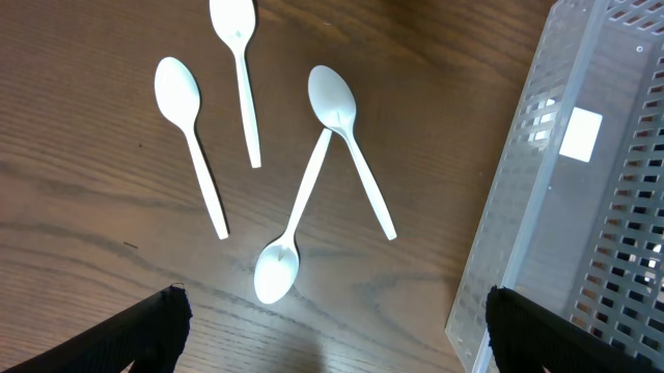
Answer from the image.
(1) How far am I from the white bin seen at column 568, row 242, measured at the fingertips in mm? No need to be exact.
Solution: roughly 306 millimetres
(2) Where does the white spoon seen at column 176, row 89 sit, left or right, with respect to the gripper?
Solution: left
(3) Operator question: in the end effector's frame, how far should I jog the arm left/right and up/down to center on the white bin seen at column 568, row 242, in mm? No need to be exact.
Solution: 217 millimetres right; 111 millimetres down
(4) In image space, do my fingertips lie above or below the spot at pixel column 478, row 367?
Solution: above
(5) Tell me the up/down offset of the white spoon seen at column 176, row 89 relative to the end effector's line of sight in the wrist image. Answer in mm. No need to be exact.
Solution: 20 millimetres up
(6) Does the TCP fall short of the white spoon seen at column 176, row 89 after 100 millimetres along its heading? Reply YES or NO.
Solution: YES
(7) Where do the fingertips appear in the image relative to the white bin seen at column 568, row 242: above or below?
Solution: below
